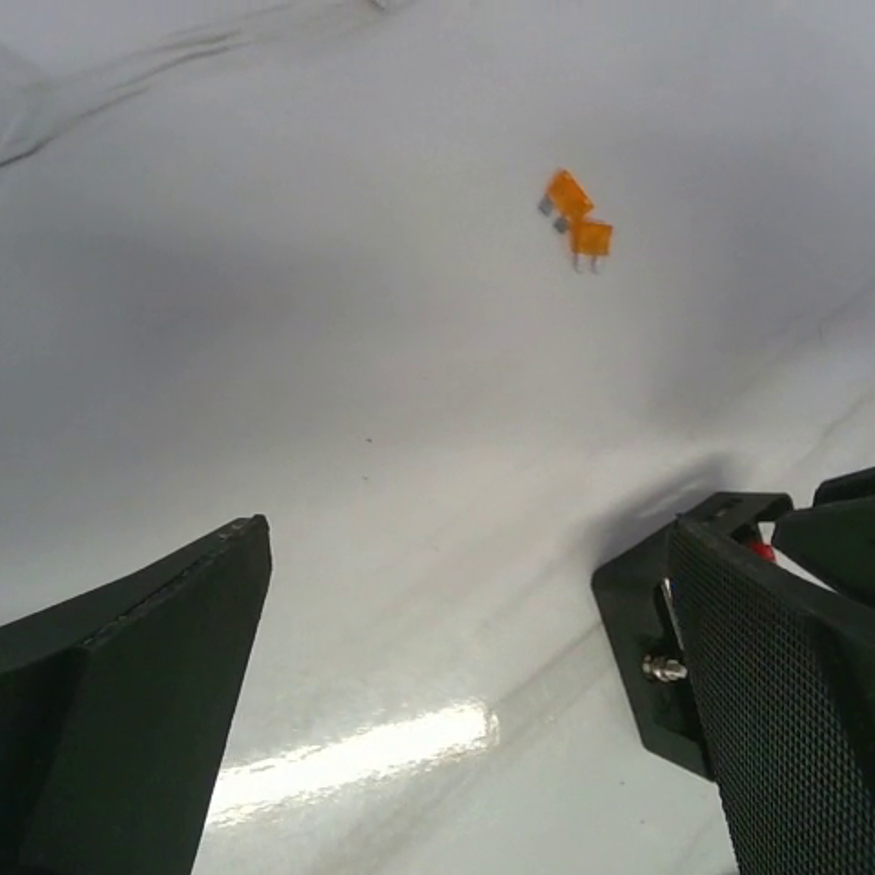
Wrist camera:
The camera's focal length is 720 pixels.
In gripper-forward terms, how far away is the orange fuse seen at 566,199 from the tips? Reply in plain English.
Estimated 16.7 cm.
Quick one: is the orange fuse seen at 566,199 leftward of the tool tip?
no
